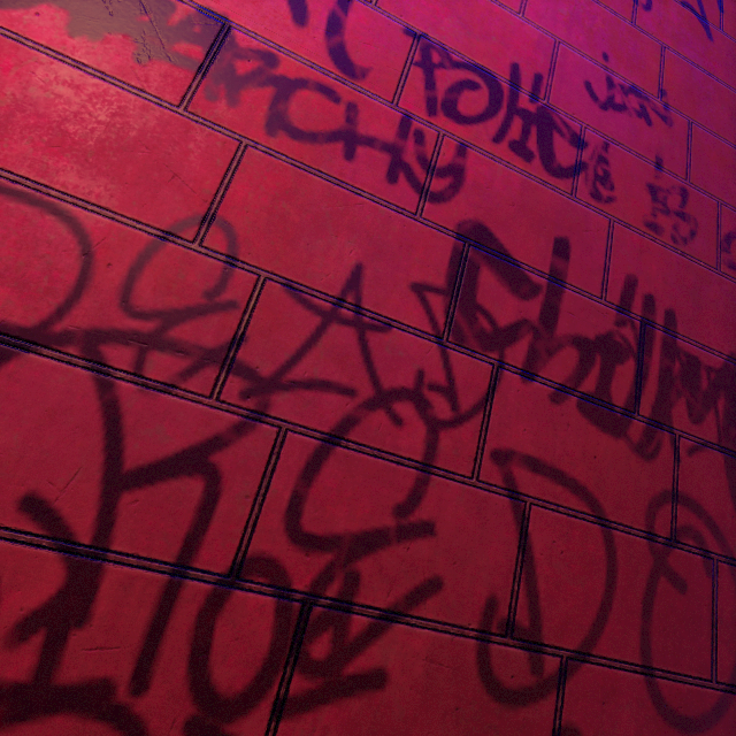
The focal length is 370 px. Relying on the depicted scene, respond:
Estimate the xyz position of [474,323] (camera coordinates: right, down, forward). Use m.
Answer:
(0.45, -0.19, 1.56)

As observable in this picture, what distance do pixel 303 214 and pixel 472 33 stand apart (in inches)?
57.5

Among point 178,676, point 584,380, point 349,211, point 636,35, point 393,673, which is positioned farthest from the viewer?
point 636,35

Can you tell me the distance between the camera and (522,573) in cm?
139

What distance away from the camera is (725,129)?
93.4 inches

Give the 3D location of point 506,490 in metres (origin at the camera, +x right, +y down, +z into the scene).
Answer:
(0.54, 0.48, 1.45)

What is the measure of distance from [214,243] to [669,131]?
2.70m

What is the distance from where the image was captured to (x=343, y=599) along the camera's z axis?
121cm

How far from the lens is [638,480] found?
5.34ft

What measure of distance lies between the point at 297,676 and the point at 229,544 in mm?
452

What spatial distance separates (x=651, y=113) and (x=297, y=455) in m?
2.82

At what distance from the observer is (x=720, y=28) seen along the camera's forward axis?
262 centimetres

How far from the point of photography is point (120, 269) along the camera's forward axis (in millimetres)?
1227

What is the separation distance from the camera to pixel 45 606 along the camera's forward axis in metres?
1.00

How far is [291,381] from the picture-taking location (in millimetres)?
1305

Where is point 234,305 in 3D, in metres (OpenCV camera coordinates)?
(-0.47, -0.22, 1.30)

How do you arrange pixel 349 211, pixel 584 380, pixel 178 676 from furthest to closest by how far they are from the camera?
pixel 584 380 → pixel 349 211 → pixel 178 676

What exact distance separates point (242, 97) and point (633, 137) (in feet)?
6.97

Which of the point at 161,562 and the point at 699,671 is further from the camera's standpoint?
the point at 699,671

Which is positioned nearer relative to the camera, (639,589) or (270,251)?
(270,251)

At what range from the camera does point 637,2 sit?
2393mm

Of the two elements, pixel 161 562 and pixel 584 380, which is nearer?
pixel 161 562

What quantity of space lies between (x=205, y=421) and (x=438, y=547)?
928 millimetres
